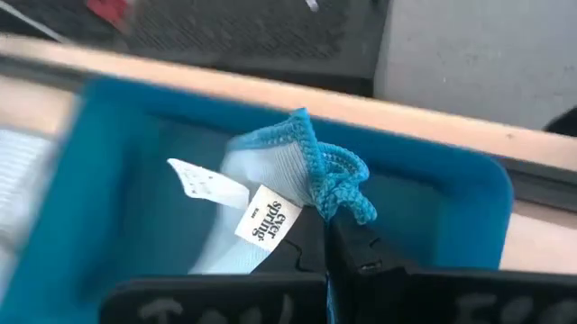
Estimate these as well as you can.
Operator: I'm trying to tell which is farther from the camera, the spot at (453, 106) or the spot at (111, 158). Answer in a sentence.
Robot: Of the two, the spot at (453, 106) and the spot at (111, 158), the farther is the spot at (453, 106).
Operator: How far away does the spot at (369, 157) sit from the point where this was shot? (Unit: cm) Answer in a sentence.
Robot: The depth of the spot at (369, 157) is 18.4 cm.
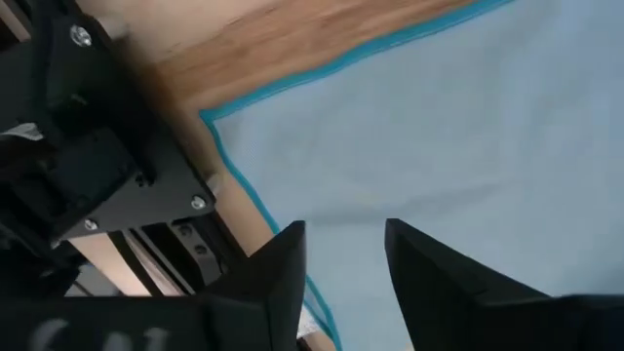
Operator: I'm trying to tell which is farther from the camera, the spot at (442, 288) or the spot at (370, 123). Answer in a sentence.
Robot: Of the two, the spot at (442, 288) and the spot at (370, 123), the farther is the spot at (370, 123).
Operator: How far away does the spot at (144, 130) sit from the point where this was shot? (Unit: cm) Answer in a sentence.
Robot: The depth of the spot at (144, 130) is 17.7 cm.
